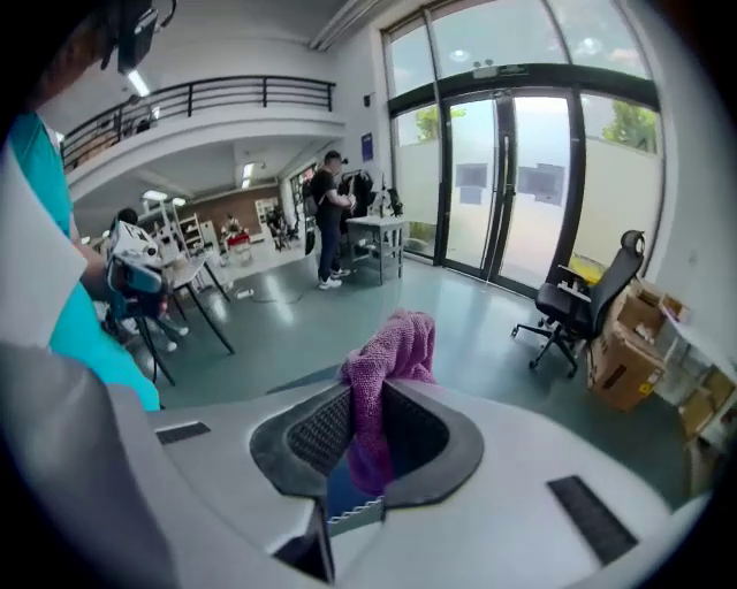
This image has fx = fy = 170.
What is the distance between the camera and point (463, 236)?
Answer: approximately 224.3cm
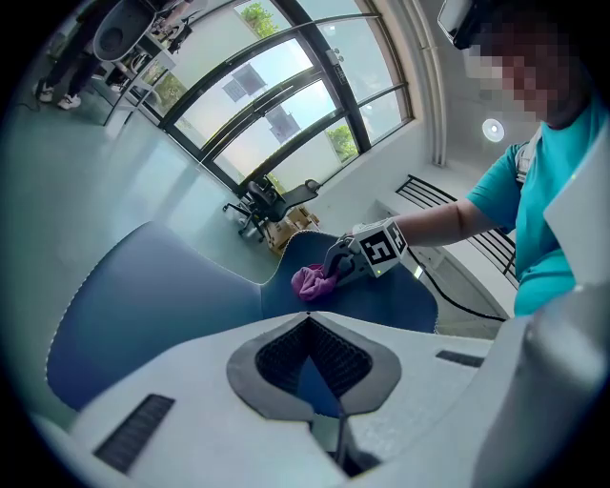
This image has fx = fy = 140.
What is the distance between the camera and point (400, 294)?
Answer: approximately 27.7cm
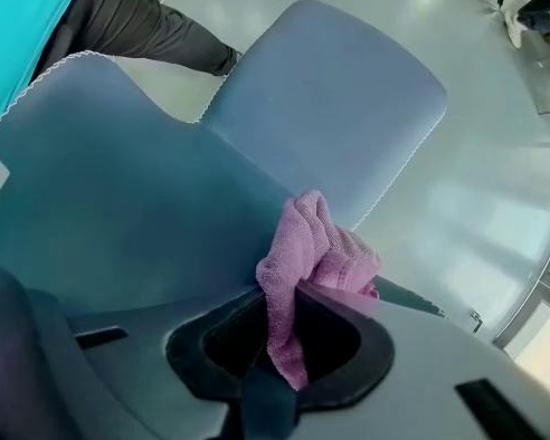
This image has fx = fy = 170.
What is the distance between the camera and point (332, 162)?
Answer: approximately 27.1cm
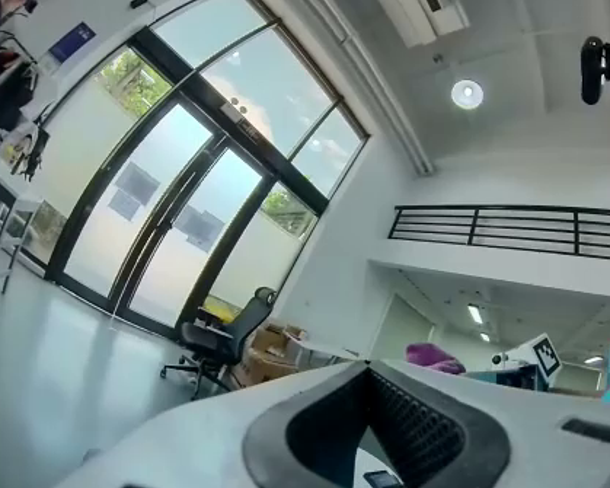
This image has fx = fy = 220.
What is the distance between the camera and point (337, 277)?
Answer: approximately 355.9cm
